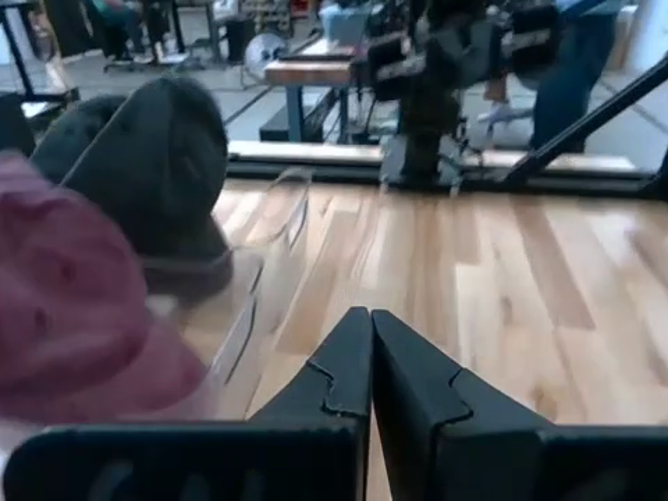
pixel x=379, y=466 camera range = 0.318 m
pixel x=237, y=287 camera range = 0.513 m
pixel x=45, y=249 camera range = 0.323 m
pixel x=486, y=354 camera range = 0.412 m
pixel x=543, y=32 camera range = 0.450 m
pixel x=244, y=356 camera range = 0.417 m
